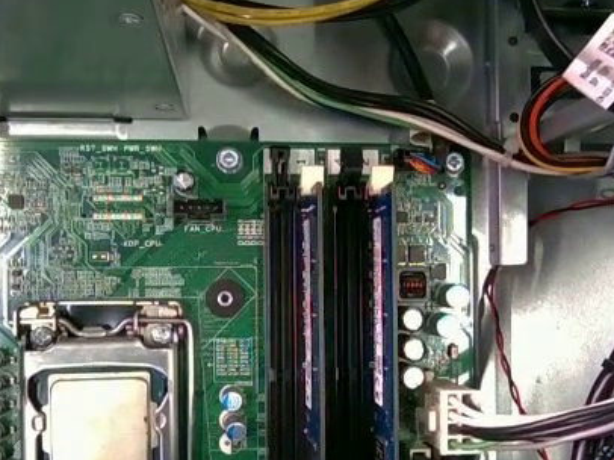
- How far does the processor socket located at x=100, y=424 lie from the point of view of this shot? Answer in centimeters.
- About 17.3 centimeters.
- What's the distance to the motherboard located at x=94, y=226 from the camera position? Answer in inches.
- About 7.3 inches.
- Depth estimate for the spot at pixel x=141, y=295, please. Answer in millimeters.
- About 184 millimeters.
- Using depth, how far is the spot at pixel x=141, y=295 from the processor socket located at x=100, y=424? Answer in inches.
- About 1.6 inches.
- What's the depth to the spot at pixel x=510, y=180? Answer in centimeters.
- About 20.5 centimeters.
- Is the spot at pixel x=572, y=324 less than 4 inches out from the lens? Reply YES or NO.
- NO.
